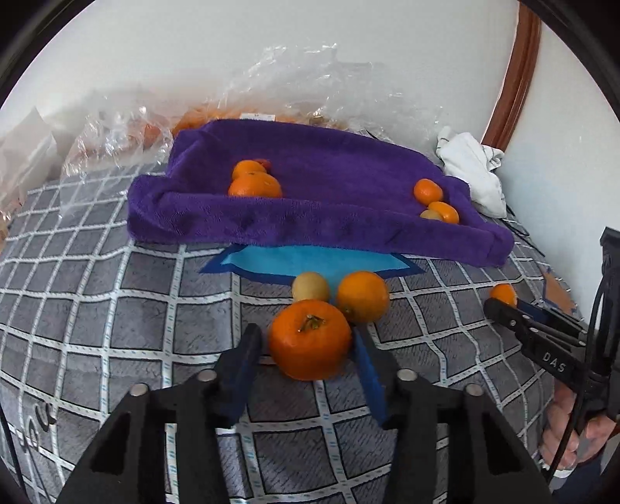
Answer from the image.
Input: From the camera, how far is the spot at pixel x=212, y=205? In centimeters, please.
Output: 14.4
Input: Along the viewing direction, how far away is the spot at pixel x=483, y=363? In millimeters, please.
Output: 137
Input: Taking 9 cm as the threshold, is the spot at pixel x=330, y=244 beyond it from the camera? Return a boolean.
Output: true
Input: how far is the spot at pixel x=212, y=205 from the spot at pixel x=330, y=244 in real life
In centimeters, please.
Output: 9.2
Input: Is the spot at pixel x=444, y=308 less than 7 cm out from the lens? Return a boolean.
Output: false
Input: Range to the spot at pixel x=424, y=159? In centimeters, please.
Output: 32.3
